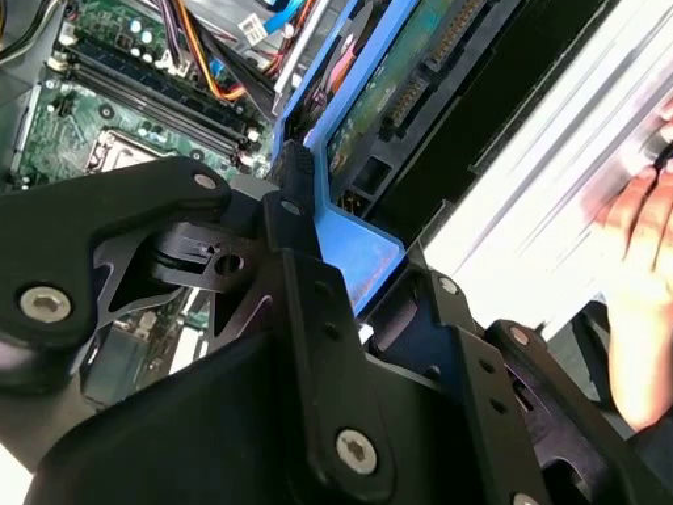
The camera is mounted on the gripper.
The distance from the camera to point (458,332) comes out to 102 mm.
The camera is separated from point (278,337) by 81 mm.
Straight-line distance, point (148,25) to point (497,301): 392 mm.
As for point (46,20) and point (623,412), the farther away is point (623,412).
The Euclidean distance from point (623,412) to point (278,337) measures 664 mm.
Point (497,301) sits 518 mm from the camera.
